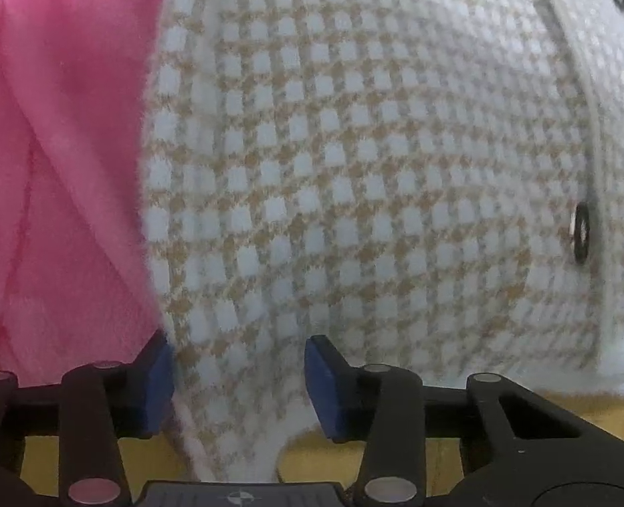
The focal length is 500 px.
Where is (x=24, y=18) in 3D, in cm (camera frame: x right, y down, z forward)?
(-9.8, -8.2, 14.1)

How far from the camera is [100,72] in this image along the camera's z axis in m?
0.15

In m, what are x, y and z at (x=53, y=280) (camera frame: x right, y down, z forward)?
(-0.077, 0.009, 0.137)

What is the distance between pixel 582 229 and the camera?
0.638ft

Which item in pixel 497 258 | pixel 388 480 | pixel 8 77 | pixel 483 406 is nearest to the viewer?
pixel 388 480

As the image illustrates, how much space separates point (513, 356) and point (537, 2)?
18.2 cm

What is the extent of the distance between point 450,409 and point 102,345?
4.02 inches

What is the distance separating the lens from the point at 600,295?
7.81 inches

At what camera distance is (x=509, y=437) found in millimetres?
75

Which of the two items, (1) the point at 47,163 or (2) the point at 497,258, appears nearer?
(1) the point at 47,163

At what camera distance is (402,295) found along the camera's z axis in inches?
6.48

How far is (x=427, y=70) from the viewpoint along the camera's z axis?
7.22 inches

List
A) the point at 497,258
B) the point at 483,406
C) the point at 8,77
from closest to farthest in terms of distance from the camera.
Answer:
the point at 483,406 → the point at 8,77 → the point at 497,258

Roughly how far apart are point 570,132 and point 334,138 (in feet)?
0.39

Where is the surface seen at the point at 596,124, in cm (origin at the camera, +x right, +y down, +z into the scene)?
(13.3, -5.7, 20.1)

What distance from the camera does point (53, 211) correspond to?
0.453 feet

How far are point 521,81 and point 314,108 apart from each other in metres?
0.11

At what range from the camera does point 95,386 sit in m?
0.09

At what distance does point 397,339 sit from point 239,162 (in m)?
0.08

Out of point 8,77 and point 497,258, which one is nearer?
point 8,77

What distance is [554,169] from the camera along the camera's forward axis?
0.20 metres

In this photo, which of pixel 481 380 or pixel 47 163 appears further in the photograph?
pixel 47 163

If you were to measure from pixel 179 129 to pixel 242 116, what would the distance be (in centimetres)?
2.4
